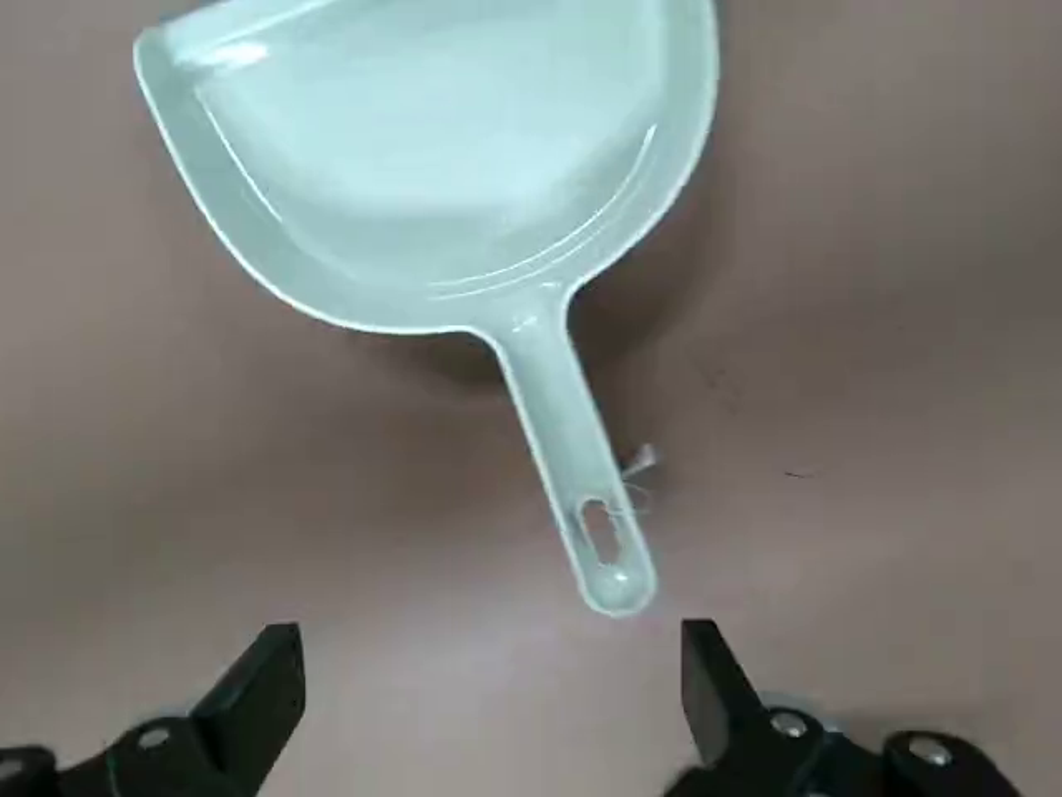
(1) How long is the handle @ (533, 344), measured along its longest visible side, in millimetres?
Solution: close to 125 millimetres
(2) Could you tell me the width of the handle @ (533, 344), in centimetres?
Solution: 2.8 centimetres, roughly.
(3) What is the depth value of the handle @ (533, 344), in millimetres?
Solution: I'd estimate 250 millimetres.
